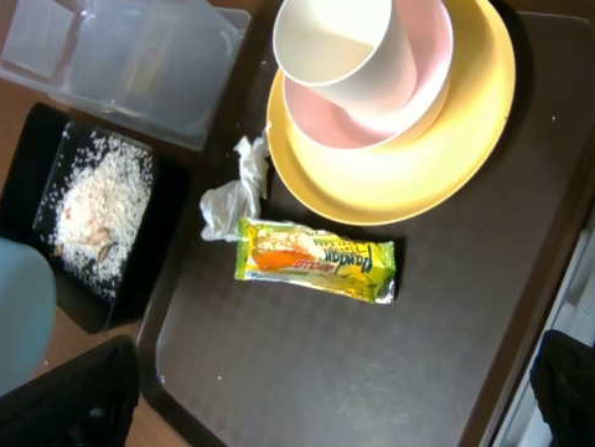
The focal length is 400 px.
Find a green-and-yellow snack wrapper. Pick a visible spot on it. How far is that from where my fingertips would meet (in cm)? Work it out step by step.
Where the fingertips would meet: at (328, 369), depth ≈ 9.5 cm
Green-and-yellow snack wrapper: at (315, 260), depth ≈ 30.3 cm
Ahead = object depth - fingertip depth = 30.3 - 9.5 = 20.8 cm
Right of the fingertips ≈ -1.1 cm
Down from the fingertips ≈ -0.6 cm
Distance = sqrt(ahead^2 + right^2 + down^2) = sqrt(20.8^2 + (-1.1)^2 + (-0.6)^2) = 20.8 cm
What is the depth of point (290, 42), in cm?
23.6
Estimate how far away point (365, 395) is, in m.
0.28
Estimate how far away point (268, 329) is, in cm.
32.5
